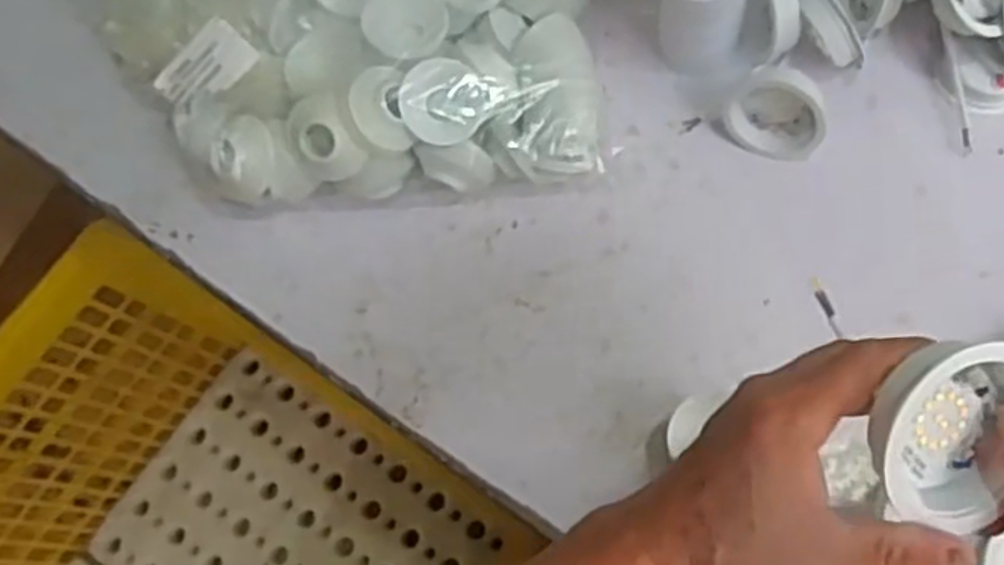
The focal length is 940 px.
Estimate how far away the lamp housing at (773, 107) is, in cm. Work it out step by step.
Endpoints: (719, 115), (826, 115)
Real span ≈ 7.6 cm
Span in the image = 826 − 719 = 107 px
Depth = focal length × real span ÷ span in the image = 940 × 7.6 ÷ 107 = 66.8 cm
